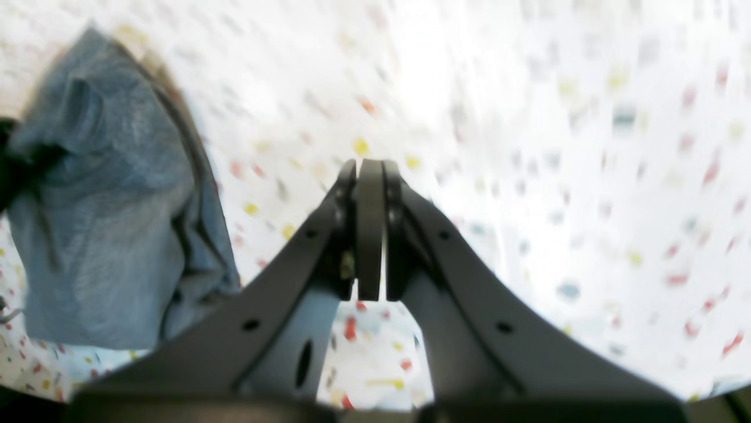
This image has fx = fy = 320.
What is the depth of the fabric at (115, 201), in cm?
24.3
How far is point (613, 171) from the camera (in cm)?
18.6
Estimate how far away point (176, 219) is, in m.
0.244
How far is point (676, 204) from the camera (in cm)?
18.2
